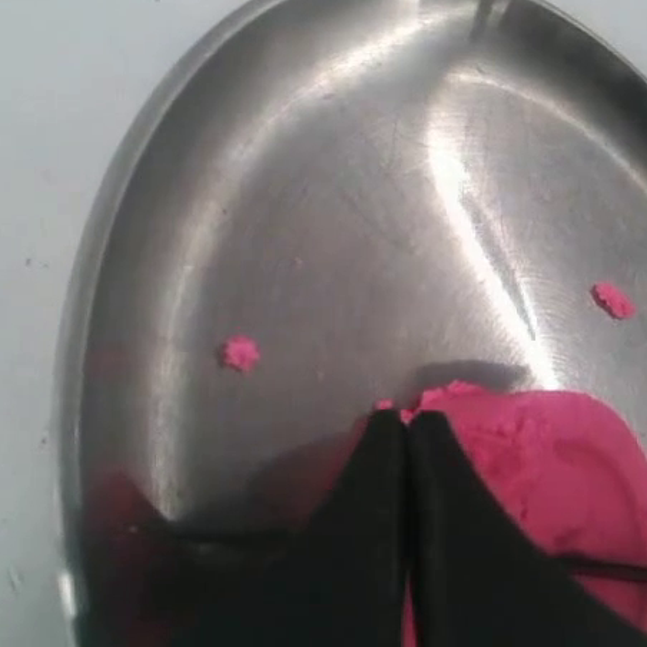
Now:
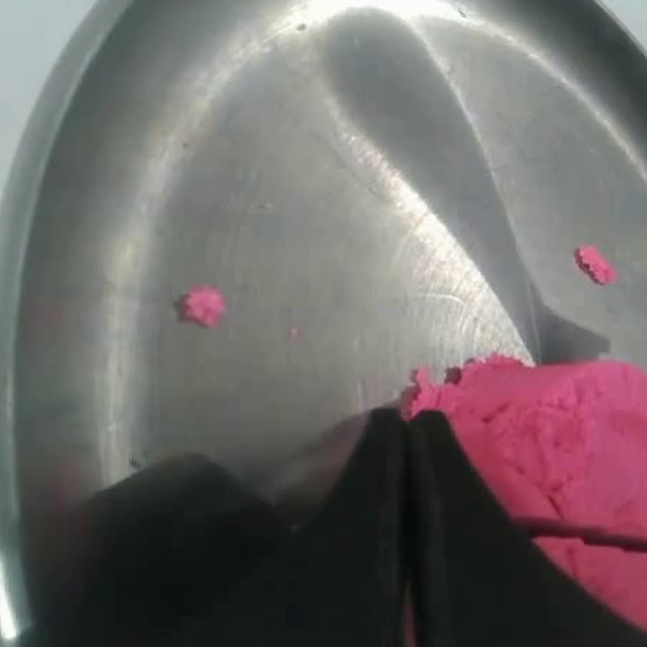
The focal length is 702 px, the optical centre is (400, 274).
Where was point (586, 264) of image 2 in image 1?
[603, 300]
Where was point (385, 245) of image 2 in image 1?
[405, 291]
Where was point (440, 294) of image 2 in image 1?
[456, 333]
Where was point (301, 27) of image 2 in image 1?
[328, 97]
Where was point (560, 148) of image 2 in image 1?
[577, 190]
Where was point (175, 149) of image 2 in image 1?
[215, 216]
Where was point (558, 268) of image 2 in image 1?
[575, 305]
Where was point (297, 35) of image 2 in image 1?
[324, 104]
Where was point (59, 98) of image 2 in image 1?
[117, 181]
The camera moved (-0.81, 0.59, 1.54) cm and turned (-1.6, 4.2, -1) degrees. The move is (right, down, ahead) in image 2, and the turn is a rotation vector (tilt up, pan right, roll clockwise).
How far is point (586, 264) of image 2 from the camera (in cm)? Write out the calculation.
Match in image 1: (603, 300)
Lens distortion: small
Corrected for the turn = (603, 300) rotated by (1.6, -4.2, 1) degrees = (548, 283)
Disparity in x = 548 - 586 = -38 px
Pixels from centre = 548 - 400 = 148 px
Depth = (focal length · move right - pixels from centre · move ahead) / disparity = (702 · (-0.81) - 148 · 1.54) / (-38) = (-568.62 - 227.92) / (-38) = -796.54 / (-38) = 21.0 cm
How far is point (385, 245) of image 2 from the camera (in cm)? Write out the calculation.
Match in image 1: (405, 291)
Lens distortion: small
Corrected for the turn = (405, 291) rotated by (1.6, -4.2, 1) degrees = (353, 271)
Disparity in x = 353 - 385 = -32 px
Pixels from centre = 353 - 400 = -47 px
Depth = (focal length · move right - pixels from centre · move ahead) / disparity = (702 · (-0.81) - (-47) · 1.54) / (-32) = (-568.62 - (-72.38)) / (-32) = -496.24 / (-32) = 15.5 cm
